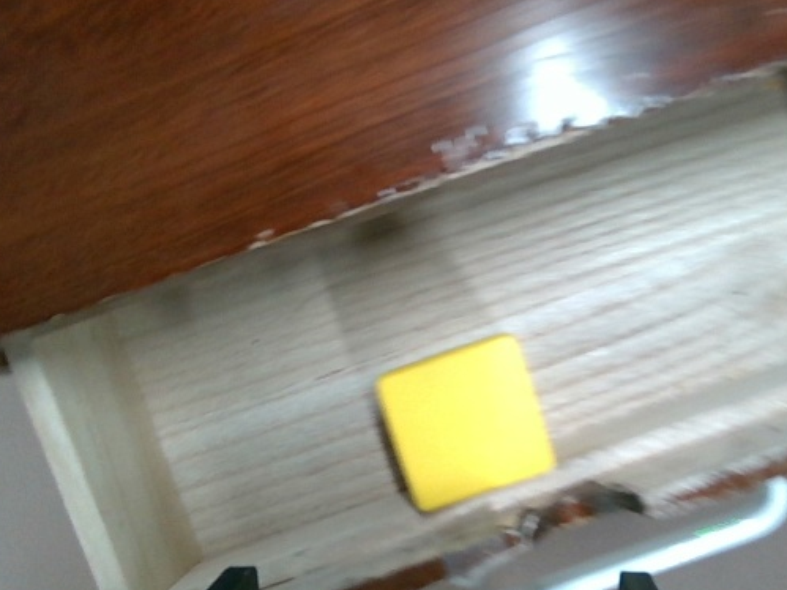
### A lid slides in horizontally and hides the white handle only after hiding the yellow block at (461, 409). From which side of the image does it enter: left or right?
left

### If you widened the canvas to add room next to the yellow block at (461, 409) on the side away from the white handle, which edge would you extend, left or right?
left

